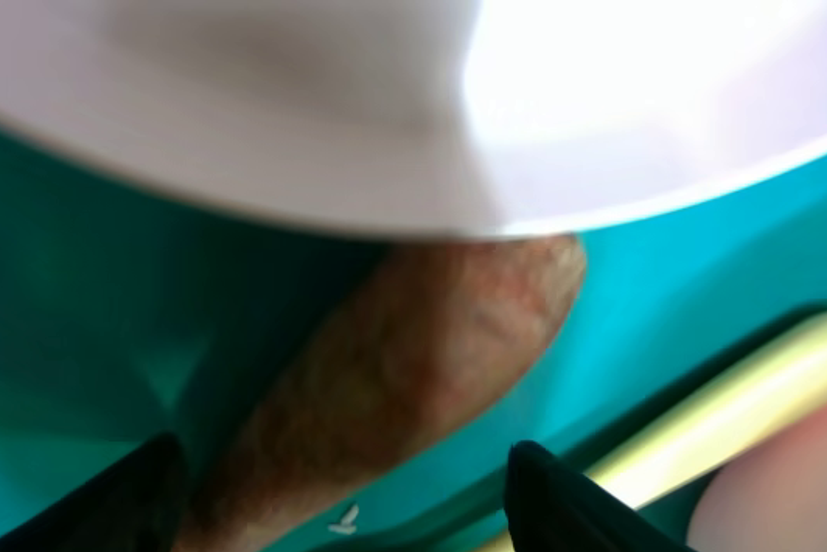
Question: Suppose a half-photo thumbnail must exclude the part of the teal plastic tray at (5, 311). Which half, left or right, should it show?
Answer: right

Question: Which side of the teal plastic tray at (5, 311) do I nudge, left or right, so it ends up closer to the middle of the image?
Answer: left

